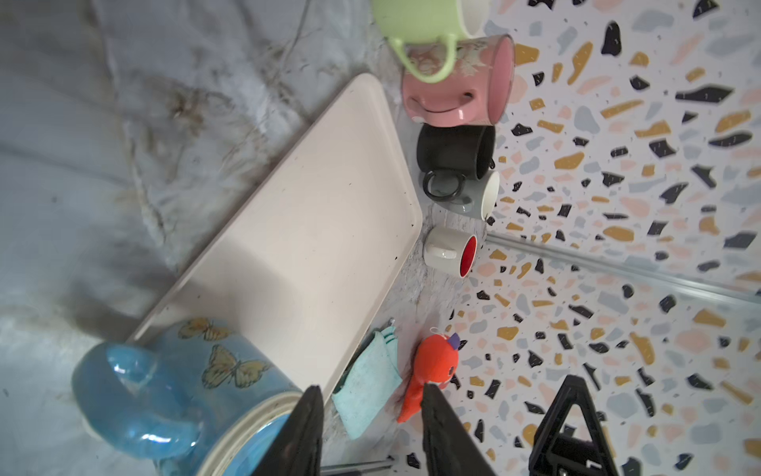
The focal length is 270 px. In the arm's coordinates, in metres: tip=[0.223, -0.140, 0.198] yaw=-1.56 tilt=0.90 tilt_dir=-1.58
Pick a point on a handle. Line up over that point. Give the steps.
Handle: pixel (144, 433)
Spot straight below the gripper: (168, 244)
Offset right in the picture: about -0.055 m
Offset up in the picture: about -0.046 m
Picture right, in the arm's axes = (cos(yaw), sin(yaw)) = (cos(-1.56), sin(-1.56)) = (0.011, -1.000)
Picture up, in the arm's axes = (-sin(yaw), cos(yaw)) = (1.000, 0.011)
Move = offset right * picture right + offset up * picture up = -0.055 * (0.011, -1.000) + (-0.046) * (1.000, 0.011) = (-0.047, 0.054) m
Goal = tip + move = (0.223, -0.140) + (-0.047, 0.054) = (0.176, -0.086) m
Length of the move = sqrt((-0.047)^2 + 0.054^2) = 0.072 m
Lined up before moving (within 0.02 m)? 0.072 >= 0.02, so no
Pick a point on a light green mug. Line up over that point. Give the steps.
Light green mug: pixel (413, 22)
Spot straight below the gripper: (168, 244)
Offset right in the picture: about 0.238 m
Offset up in the picture: about 0.152 m
Picture right, in the arm's axes = (cos(yaw), sin(yaw)) = (cos(-1.56), sin(-1.56)) = (0.011, -1.000)
Picture up, in the arm's axes = (-sin(yaw), cos(yaw)) = (1.000, 0.011)
Move = offset right * picture right + offset up * picture up = 0.238 * (0.011, -1.000) + 0.152 * (1.000, 0.011) = (0.155, -0.236) m
Goal = tip + move = (0.223, -0.140) + (0.155, -0.236) = (0.378, -0.376) m
Length of the move = sqrt(0.155^2 + (-0.236)^2) = 0.282 m
Lined up before moving (within 0.02 m)? 0.282 >= 0.02, so no
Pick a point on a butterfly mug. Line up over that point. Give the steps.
Butterfly mug: pixel (188, 400)
Spot straight below the gripper: (168, 244)
Offset right in the picture: about -0.033 m, ignoring height (the point only appears right of the landing spot because of the viewpoint)
Offset up in the picture: about -0.061 m
Picture right, in the arm's axes = (cos(yaw), sin(yaw)) = (cos(-1.56), sin(-1.56)) = (0.011, -1.000)
Picture up, in the arm's axes = (-sin(yaw), cos(yaw)) = (1.000, 0.011)
Move = offset right * picture right + offset up * picture up = -0.033 * (0.011, -1.000) + (-0.061) * (1.000, 0.011) = (-0.061, 0.032) m
Goal = tip + move = (0.223, -0.140) + (-0.061, 0.032) = (0.162, -0.108) m
Length of the move = sqrt((-0.061)^2 + 0.032^2) = 0.069 m
Lined up before moving (within 0.02 m)? 0.069 >= 0.02, so no
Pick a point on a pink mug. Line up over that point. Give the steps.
Pink mug: pixel (469, 98)
Spot straight below the gripper: (168, 244)
Offset right in the picture: about 0.281 m
Offset up in the picture: about 0.091 m
Picture right, in the arm's axes = (cos(yaw), sin(yaw)) = (cos(-1.56), sin(-1.56)) = (0.011, -1.000)
Picture up, in the arm's axes = (-sin(yaw), cos(yaw)) = (1.000, 0.011)
Move = offset right * picture right + offset up * picture up = 0.281 * (0.011, -1.000) + 0.091 * (1.000, 0.011) = (0.094, -0.280) m
Goal = tip + move = (0.223, -0.140) + (0.094, -0.280) = (0.317, -0.420) m
Length of the move = sqrt(0.094^2 + (-0.280)^2) = 0.295 m
Lined up before moving (within 0.02 m)? 0.295 >= 0.02, so no
